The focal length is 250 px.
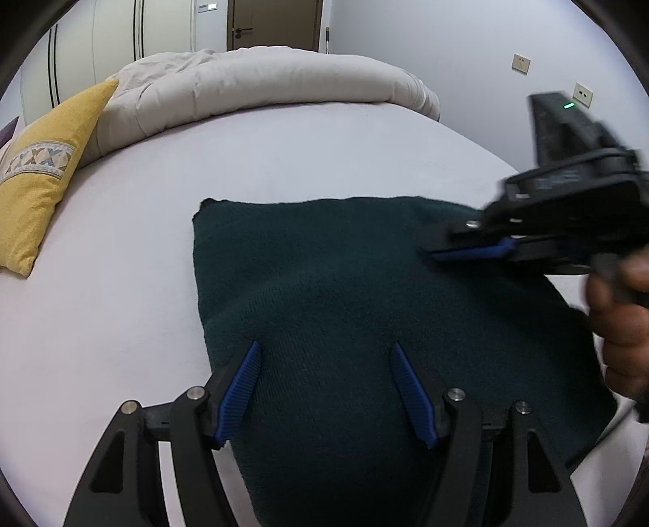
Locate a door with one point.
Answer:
[276,24]

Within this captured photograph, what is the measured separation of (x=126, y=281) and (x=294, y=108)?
46.0 centimetres

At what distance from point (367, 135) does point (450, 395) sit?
392 millimetres

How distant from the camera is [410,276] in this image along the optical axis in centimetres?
15.4

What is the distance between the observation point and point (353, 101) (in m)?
0.485

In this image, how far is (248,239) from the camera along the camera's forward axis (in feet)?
0.555

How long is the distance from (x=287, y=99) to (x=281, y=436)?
1.909 feet

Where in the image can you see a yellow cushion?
(44, 170)

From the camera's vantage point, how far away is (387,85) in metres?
0.459

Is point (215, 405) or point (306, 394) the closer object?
point (215, 405)

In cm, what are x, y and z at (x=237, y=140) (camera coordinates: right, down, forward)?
(-13.6, -21.7, 32.7)

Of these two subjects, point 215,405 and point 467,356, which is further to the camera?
point 467,356

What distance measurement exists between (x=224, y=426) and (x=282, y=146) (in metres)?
0.341

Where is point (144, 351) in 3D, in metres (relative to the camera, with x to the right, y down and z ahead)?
(-0.121, 0.049, 0.130)

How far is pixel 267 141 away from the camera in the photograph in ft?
1.056

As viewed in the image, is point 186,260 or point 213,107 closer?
point 186,260

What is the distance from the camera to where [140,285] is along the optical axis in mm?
162

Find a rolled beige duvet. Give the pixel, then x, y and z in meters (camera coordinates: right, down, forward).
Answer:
[259,84], at (-0.133, -0.401, 0.383)

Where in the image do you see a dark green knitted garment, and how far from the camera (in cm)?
(336, 283), 14.3 cm

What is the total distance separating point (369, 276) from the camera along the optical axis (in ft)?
0.491

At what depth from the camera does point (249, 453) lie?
9.8cm

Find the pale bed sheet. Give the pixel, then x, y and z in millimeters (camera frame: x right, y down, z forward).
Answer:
[134, 292], at (-153, 10, 157)
